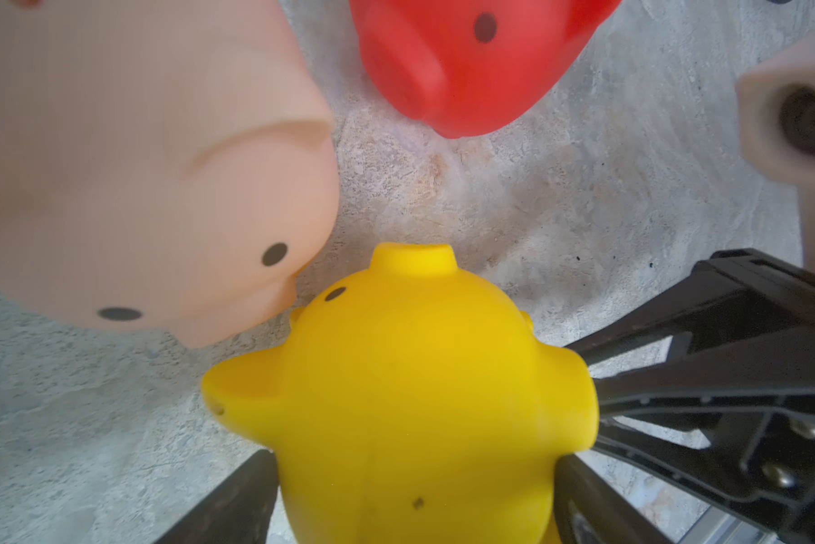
What is the lateral distance, with direction, from the gripper tips to the yellow piggy bank?
right by 10 mm
At what distance from the camera does the yellow piggy bank appear?
77 mm
Before grasping the pink pig, does the gripper need to go left? Write 1 for yes and 0 for no.
1
